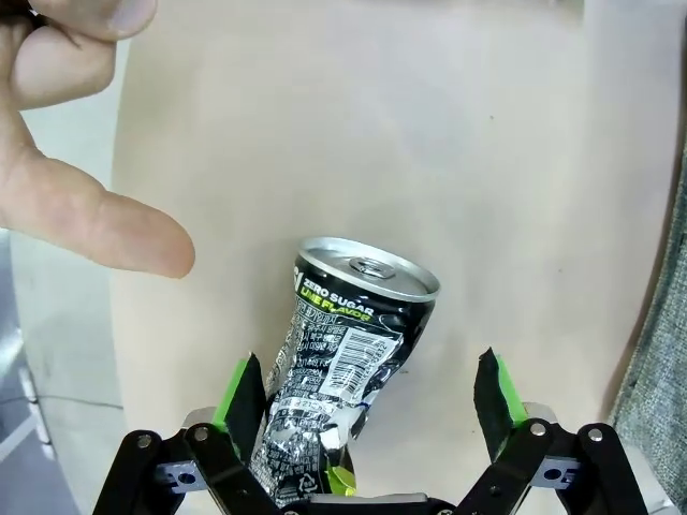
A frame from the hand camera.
- which nearer the surface at (98, 363) vs the surface at (155, 30): the surface at (155, 30)
- camera-nearest of the surface at (47, 381) and the surface at (62, 202): the surface at (62, 202)
- the surface at (27, 415) → the surface at (631, 367) length: 205.1 centimeters
- the surface at (662, 294) depth estimate: 15.4 centimeters
- the surface at (27, 415) range from camera: 124.6 centimeters
- distance from the surface at (62, 202) to the surface at (662, 294): 24.4 centimeters
